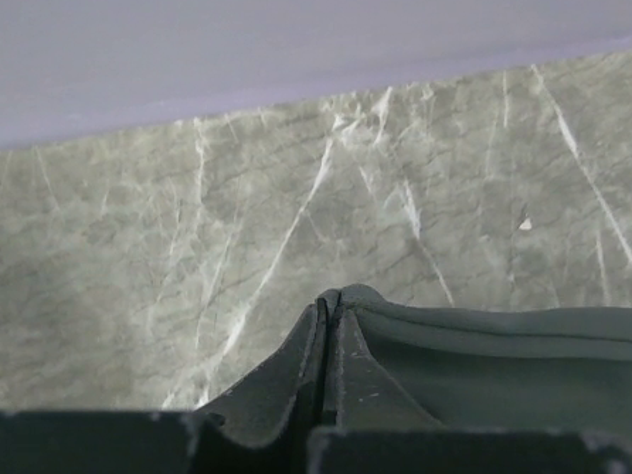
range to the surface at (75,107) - 30.2cm
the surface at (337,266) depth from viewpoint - 28.0cm
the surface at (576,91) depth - 30.7cm
